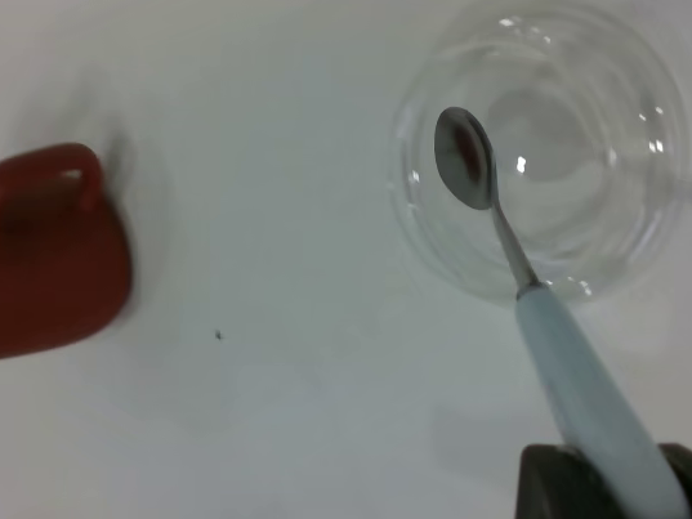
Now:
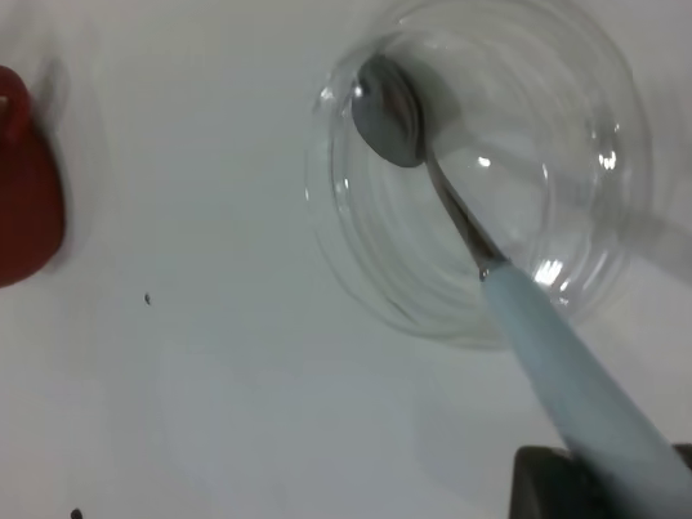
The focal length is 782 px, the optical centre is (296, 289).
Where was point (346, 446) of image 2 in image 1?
[431, 435]
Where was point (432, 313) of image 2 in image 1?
[504, 297]
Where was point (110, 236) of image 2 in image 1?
[179, 283]
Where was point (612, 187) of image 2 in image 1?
[658, 161]
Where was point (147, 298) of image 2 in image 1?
[218, 334]
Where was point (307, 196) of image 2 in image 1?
[376, 214]
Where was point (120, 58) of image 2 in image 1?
[185, 122]
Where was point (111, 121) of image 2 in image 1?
[177, 179]
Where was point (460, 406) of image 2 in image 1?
[539, 375]
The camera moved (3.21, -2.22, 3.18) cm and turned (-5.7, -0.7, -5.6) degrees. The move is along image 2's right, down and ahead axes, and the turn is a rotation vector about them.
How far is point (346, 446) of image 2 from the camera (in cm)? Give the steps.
Same point in image 1: (431, 435)
Lens distortion: small
With the camera's turn undone = (431, 435) rotated by (5.7, 0.7, 5.6) degrees = (428, 369)
Disparity in x = 428 − 346 = 82 px
Pixels from centre = 428 − 296 = 132 px
Depth = (focal length × move right − pixels from centre × move ahead) ÷ disparity = (782 × 3.21 − 132 × 3.18) ÷ 82 = (2510.22 − 419.76) ÷ 82 = 2090.46 ÷ 82 = 25.5 cm
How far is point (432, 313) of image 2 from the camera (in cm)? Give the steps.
Same point in image 1: (504, 297)
Lens distortion: small
With the camera's turn undone = (504, 297) rotated by (5.7, 0.7, 5.6) degrees = (517, 240)
Disparity in x = 517 − 432 = 85 px
Pixels from centre = 517 − 296 = 221 px
Depth = (focal length × move right − pixels from centre × move ahead) ÷ disparity = (782 × 3.21 − 221 × 3.18) ÷ 85 = (2510.22 − 702.78) ÷ 85 = 1807.44 ÷ 85 = 21.3 cm
